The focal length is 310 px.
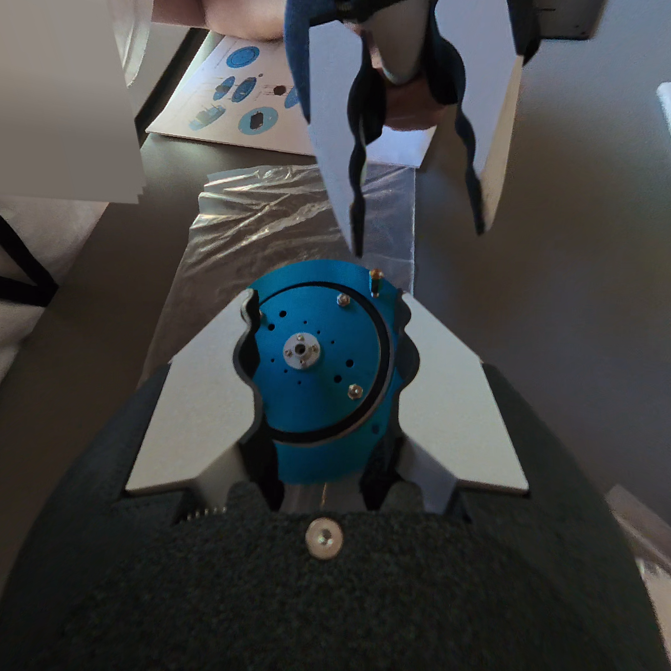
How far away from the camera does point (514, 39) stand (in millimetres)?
115

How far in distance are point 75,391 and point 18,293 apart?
94mm

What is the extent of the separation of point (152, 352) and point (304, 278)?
12.1 cm

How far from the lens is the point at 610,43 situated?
0.24 m

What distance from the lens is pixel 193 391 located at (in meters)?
0.08

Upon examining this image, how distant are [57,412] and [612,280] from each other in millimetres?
354

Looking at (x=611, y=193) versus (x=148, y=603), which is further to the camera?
(x=611, y=193)

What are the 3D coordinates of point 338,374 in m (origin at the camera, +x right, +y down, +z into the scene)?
(0.001, 0.019, 0.158)

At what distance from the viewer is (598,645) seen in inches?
1.64

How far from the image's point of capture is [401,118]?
0.611 feet

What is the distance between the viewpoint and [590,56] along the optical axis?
0.788 feet

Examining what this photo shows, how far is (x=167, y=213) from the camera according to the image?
0.854 ft

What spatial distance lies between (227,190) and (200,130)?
95mm

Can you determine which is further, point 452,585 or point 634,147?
point 634,147

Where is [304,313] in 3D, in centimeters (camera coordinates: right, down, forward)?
(-1.8, -1.3, 17.4)

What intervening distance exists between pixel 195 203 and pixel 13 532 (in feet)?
0.82

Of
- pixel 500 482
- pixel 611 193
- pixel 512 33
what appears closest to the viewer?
pixel 500 482

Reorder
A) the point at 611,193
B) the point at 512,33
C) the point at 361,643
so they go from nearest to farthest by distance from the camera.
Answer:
the point at 361,643 < the point at 512,33 < the point at 611,193

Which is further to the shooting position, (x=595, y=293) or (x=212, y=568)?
(x=595, y=293)

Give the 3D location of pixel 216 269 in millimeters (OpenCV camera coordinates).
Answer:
(-90, -50, 228)

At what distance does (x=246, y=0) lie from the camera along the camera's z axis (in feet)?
0.97

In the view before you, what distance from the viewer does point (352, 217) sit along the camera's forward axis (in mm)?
143

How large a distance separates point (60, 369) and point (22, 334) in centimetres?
5.3
